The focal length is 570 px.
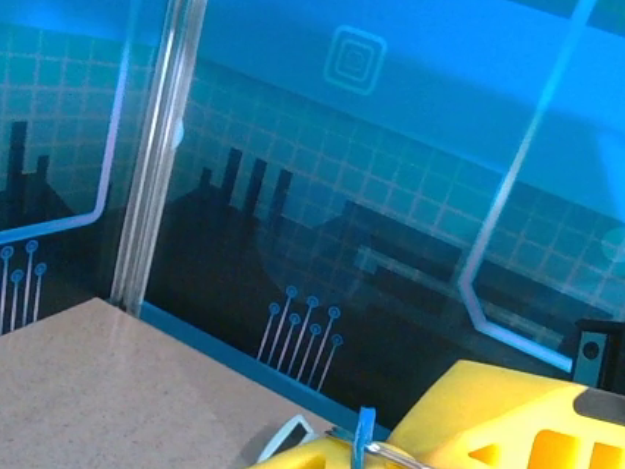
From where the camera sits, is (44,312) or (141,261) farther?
(141,261)

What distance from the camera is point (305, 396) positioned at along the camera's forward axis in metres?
0.869

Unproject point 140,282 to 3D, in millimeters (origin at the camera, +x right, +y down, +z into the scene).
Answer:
(-284, 80, 961)

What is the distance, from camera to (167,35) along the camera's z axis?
820 mm

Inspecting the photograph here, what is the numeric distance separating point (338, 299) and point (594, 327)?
0.663 meters

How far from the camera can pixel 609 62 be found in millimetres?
631

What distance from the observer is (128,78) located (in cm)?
80.5

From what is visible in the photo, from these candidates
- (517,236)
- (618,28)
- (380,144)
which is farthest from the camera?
(380,144)

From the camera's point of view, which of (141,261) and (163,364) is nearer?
(163,364)

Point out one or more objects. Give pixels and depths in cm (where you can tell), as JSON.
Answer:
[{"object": "key", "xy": [364, 437], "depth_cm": 8.6}, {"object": "grey keyring", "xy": [411, 462]}]

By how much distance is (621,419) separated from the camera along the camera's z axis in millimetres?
110

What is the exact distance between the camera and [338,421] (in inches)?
32.73

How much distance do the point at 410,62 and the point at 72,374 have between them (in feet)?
1.929

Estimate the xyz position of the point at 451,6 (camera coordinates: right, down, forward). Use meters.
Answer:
(0.167, -0.274, 0.689)

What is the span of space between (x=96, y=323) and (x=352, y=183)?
43.7 cm

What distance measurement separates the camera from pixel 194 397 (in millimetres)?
772

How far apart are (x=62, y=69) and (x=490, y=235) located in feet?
1.844

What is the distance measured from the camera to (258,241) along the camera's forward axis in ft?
2.853
